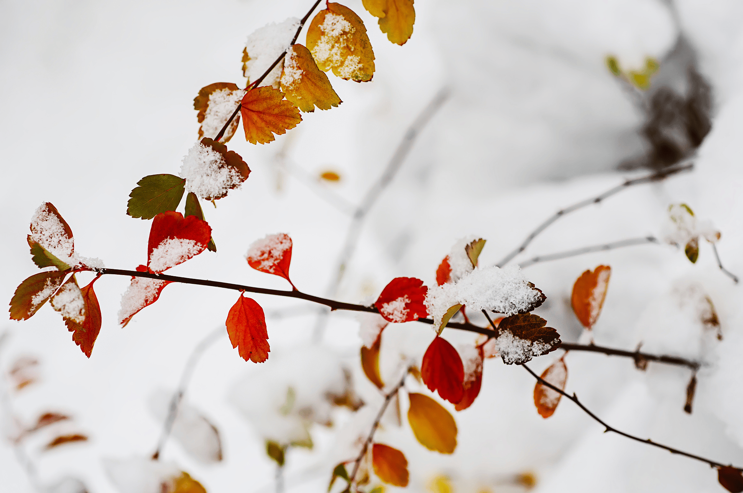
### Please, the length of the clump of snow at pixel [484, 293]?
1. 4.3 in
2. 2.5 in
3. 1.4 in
3

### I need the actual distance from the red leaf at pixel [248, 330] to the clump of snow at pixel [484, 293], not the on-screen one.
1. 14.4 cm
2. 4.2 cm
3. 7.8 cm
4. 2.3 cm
3

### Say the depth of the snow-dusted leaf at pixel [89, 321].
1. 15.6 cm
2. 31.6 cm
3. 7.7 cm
1

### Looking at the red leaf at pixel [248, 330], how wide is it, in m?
0.013 m

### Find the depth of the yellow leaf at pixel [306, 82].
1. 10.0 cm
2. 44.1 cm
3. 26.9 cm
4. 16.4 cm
4

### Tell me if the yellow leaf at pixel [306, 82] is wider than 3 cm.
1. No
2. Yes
1

